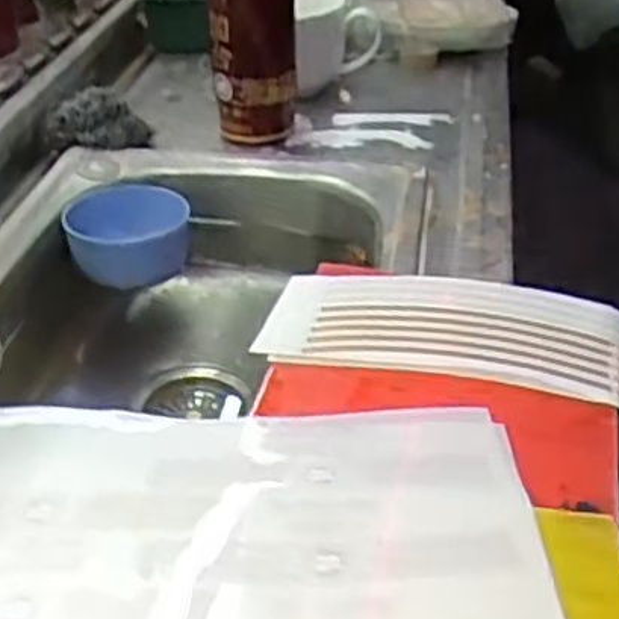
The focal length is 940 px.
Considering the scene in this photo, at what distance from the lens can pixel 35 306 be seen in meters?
0.812

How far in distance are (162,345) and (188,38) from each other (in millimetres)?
482

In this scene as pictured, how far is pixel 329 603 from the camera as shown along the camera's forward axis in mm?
445

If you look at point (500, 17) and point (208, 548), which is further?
point (500, 17)

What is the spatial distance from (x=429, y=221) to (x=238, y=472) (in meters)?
0.372

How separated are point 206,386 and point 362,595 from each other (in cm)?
35.6

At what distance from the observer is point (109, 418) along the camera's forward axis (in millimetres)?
564

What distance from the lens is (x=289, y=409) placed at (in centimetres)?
58.0

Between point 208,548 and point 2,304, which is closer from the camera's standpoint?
point 208,548

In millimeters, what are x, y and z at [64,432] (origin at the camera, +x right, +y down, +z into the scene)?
(-146, 73, 553)

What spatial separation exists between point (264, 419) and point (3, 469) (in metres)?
0.153

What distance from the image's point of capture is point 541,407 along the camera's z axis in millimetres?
585

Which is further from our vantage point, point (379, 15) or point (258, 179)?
point (379, 15)

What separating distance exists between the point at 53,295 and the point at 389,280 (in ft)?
1.013

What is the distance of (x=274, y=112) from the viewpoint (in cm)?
92.7

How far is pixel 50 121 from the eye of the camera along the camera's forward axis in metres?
0.933

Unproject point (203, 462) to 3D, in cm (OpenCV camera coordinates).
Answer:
(-6.1, 8.8, 53.5)

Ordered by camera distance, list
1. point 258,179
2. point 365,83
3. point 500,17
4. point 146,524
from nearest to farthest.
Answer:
point 146,524, point 258,179, point 365,83, point 500,17

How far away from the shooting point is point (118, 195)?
2.848 feet

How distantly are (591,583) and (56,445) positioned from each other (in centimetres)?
30.2

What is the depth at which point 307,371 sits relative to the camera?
0.609m

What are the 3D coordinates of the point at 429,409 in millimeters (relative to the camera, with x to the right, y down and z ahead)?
(73, 61, 574)

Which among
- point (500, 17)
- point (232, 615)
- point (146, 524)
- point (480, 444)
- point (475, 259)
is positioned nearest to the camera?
point (232, 615)
